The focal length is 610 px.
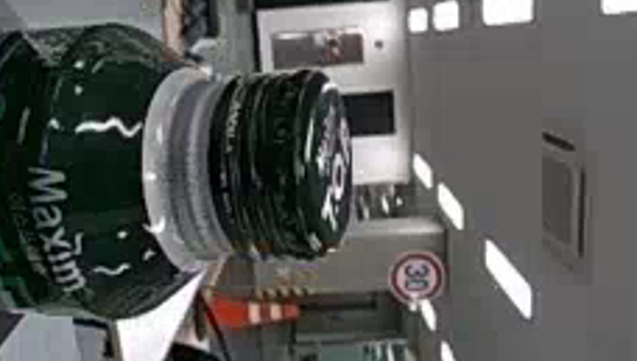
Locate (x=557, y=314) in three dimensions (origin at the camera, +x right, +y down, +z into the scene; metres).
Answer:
(1.714, 0.968, 4.461)

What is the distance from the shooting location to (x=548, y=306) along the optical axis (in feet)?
15.146

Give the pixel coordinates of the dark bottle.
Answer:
(93,169)

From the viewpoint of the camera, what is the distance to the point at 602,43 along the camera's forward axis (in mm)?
3557

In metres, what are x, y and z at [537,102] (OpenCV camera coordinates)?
(1.654, -0.596, 4.665)

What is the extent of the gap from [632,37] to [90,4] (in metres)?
2.910

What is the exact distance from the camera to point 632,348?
3400 mm

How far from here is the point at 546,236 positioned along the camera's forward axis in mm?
4632

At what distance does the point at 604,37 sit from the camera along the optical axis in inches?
138.87

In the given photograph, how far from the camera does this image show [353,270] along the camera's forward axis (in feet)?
28.621

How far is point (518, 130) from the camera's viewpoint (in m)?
5.132

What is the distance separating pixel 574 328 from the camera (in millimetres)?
4178
